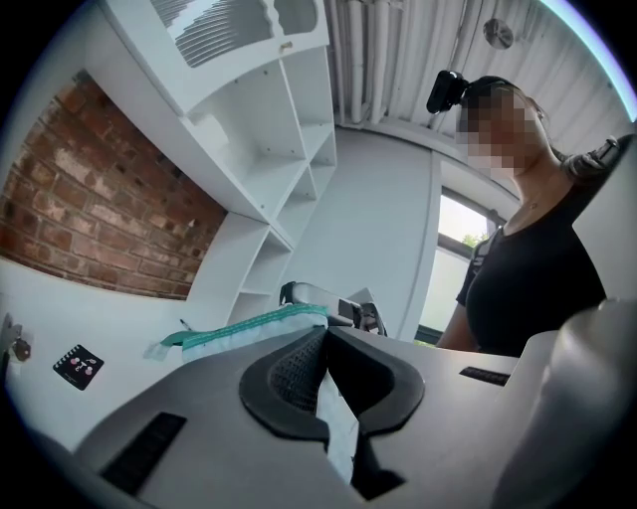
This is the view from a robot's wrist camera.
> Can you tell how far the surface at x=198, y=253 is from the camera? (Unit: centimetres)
around 57.3 centimetres
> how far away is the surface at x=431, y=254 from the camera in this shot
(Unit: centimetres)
around 89.6 centimetres
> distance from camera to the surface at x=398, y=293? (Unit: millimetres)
around 849 millimetres
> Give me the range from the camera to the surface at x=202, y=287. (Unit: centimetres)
around 48.5 centimetres
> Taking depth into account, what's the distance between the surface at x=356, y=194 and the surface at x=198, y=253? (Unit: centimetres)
around 106.2 centimetres
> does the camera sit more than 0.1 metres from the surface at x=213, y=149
yes
